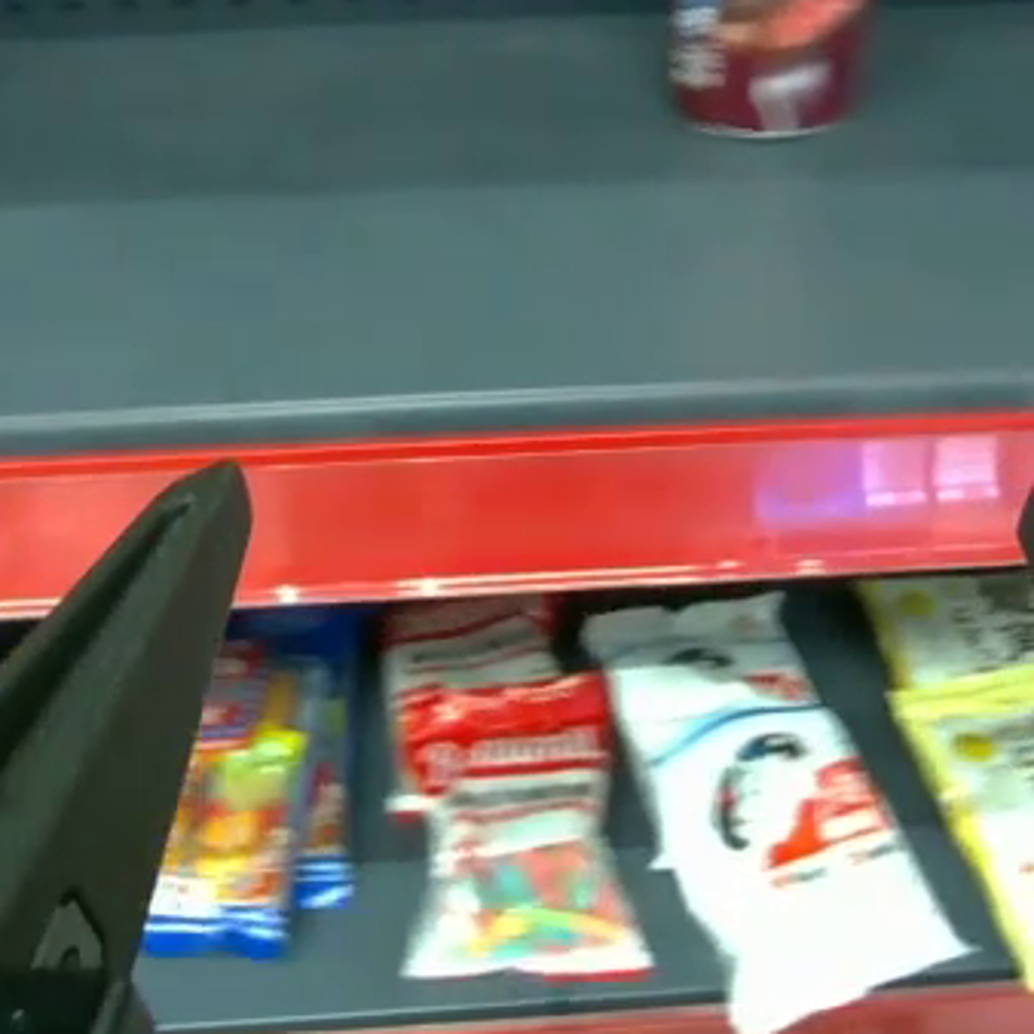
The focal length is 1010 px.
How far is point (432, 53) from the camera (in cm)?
41.9
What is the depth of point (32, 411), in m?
0.240
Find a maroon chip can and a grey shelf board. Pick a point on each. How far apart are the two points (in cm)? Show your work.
Maroon chip can: pixel (763, 29), depth: about 32.7 cm
Grey shelf board: pixel (341, 227), depth: about 30.9 cm
Difference in the image plane: about 15.1 cm
Depth difference = 32.7 - 30.9 = 1.8 cm
Distance = sqrt(difference in the image plane^2 + depth difference^2) = sqrt(15.1^2 + 1.8^2) = 15.2 cm
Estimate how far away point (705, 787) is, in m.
0.558
